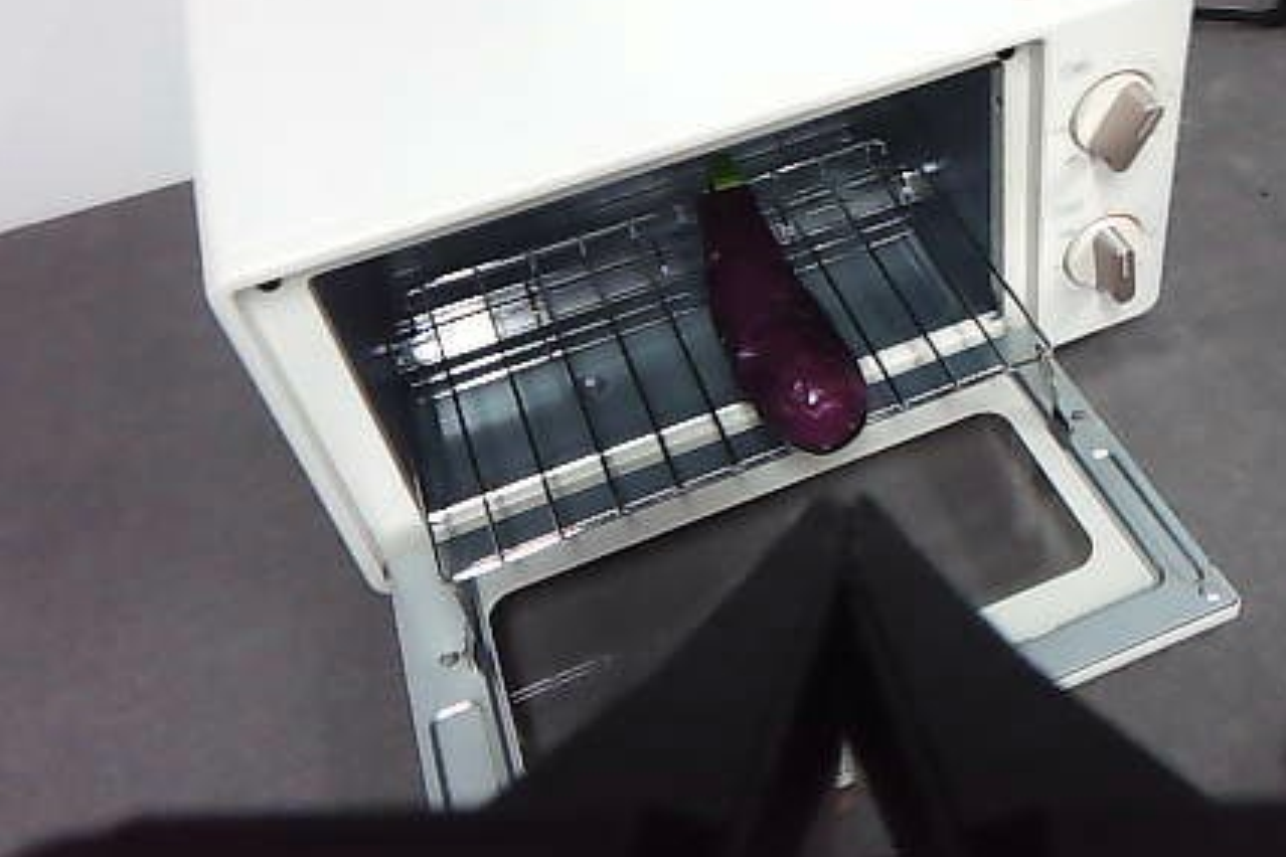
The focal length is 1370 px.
Prompt: Grasp planning: width of the eggplant near (780, 333)?
Response: 4.0cm

Prompt: What's the 3D distance the eggplant near (780, 333) to the open door near (1085, 605)?
Response: 15.1cm

Prompt: Could you estimate how far the eggplant near (780, 333) is from the camera?
Response: 51.7cm

